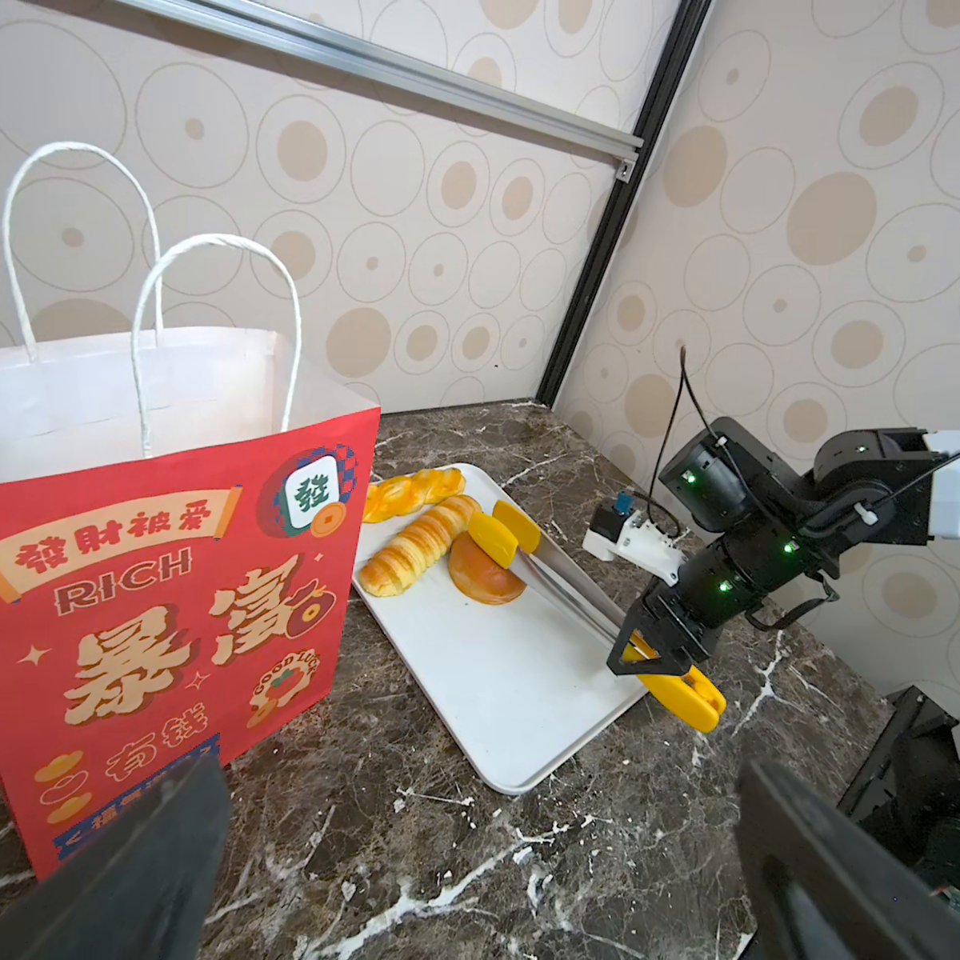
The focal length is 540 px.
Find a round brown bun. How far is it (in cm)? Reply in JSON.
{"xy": [482, 582], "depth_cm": 60.8}
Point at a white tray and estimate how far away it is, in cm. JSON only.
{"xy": [514, 678], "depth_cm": 53.6}
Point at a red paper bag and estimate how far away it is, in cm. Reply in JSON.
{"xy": [130, 482], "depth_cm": 22.1}
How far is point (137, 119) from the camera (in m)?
0.508
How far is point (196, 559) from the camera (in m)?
0.268
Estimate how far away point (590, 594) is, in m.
0.644
